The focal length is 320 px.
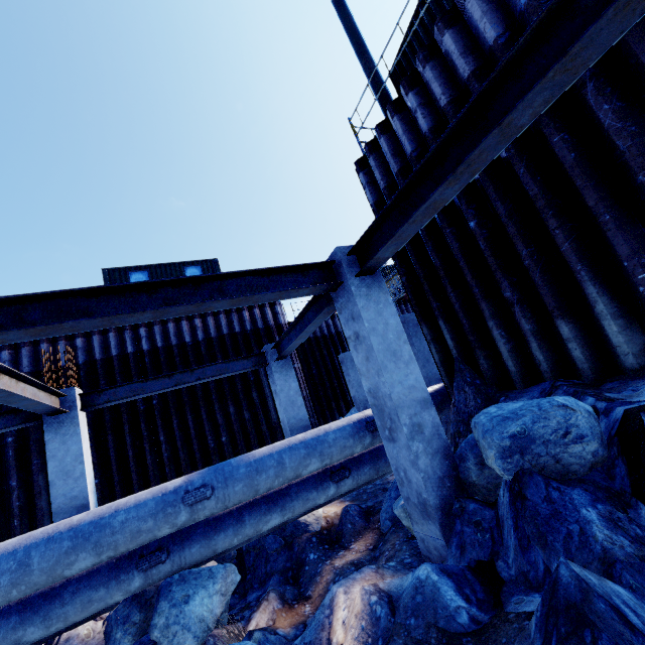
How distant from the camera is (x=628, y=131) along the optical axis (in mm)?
3570

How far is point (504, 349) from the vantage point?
532cm

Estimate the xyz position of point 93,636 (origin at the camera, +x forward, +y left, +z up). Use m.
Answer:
(5.11, 3.63, -4.97)

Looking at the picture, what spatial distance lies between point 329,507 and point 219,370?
4.44m

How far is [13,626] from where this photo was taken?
13.3 feet

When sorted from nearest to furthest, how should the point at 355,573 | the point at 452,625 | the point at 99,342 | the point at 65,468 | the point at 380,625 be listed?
the point at 452,625 < the point at 380,625 < the point at 355,573 < the point at 65,468 < the point at 99,342

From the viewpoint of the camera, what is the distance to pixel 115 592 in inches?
177

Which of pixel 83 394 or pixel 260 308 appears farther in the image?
pixel 260 308

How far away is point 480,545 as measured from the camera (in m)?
3.35

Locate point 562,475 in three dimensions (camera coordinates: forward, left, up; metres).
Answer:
(2.96, -2.21, -1.40)

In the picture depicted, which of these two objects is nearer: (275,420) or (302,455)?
(302,455)

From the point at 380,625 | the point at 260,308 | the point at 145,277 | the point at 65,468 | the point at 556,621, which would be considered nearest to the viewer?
the point at 556,621

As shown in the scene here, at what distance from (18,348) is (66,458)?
6.79m

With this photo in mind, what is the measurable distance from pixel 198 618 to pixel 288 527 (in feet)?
7.92

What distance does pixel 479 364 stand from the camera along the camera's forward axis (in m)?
5.89

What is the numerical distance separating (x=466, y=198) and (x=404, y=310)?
57.9 feet

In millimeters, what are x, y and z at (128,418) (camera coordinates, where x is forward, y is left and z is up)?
(11266, 6777, -3362)

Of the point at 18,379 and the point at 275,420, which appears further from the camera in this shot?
the point at 275,420

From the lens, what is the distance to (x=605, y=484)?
279cm

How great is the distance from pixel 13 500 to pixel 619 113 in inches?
617

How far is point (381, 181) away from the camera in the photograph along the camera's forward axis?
7.22 metres

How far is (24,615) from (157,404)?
794 centimetres

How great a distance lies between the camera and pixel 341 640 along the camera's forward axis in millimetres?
3320
